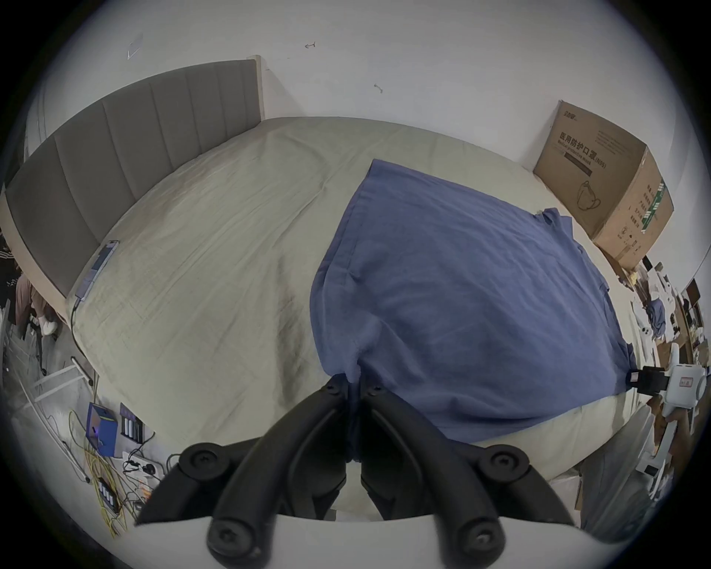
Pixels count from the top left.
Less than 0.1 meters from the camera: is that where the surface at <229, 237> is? no
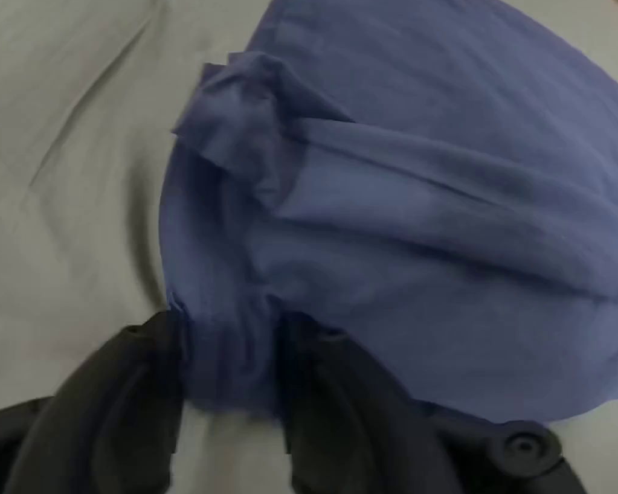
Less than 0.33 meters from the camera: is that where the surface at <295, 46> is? yes
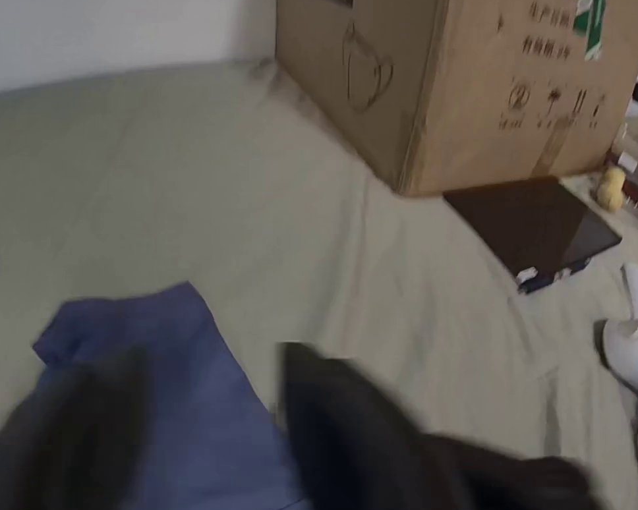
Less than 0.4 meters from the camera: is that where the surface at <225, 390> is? yes
